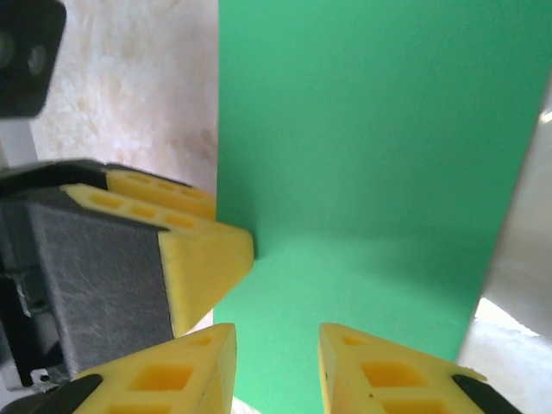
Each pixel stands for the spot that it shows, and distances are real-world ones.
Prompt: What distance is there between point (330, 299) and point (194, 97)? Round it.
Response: around 5 inches

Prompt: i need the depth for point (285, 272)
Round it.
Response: around 5 inches

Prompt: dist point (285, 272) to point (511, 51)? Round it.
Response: around 4 inches

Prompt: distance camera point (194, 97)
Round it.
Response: around 7 inches

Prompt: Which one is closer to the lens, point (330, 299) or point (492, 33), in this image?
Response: point (492, 33)

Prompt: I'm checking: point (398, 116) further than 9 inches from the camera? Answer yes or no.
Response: no

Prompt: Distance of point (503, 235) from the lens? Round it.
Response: around 4 inches

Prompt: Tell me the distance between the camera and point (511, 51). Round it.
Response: around 3 inches

